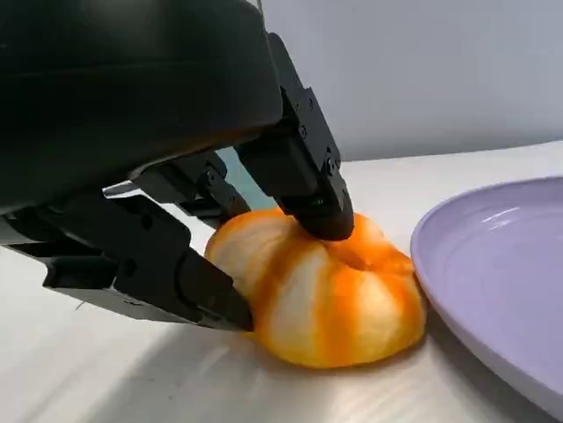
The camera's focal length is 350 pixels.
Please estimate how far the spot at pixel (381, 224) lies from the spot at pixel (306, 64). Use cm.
28.8 cm
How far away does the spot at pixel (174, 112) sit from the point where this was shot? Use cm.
6.3 cm
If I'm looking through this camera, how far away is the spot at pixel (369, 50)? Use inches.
16.7 in
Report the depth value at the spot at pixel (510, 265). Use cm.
17.8 cm
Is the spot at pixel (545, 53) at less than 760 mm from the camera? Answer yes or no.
yes
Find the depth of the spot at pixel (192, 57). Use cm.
6.6 cm
